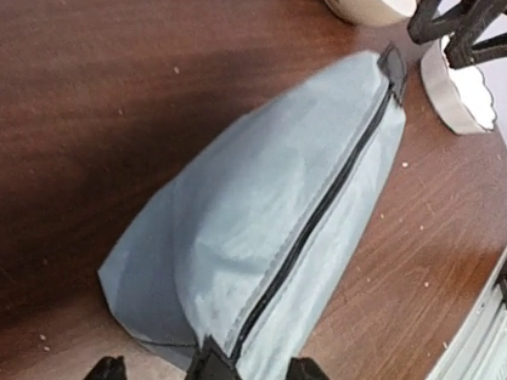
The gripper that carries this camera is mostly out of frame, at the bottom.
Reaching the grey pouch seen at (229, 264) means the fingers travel 1 cm right, 0 cm up and 5 cm forward.
